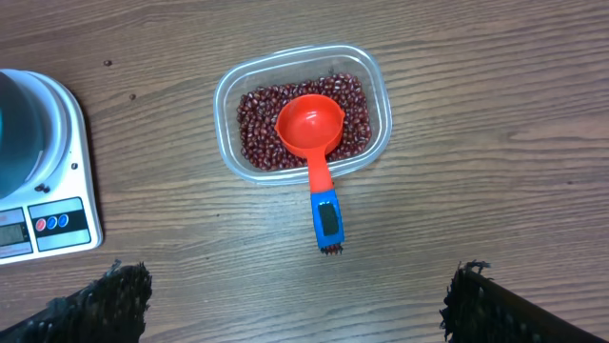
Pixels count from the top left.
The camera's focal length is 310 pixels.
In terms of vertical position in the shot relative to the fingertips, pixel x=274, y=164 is further up.
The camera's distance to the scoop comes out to 12.6 inches.
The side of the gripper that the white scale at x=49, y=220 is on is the left.
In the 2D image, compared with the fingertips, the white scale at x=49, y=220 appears higher.
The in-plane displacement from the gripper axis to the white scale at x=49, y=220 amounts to 11.6 inches to the left and 5.1 inches down.
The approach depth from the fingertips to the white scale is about 8.9 inches.
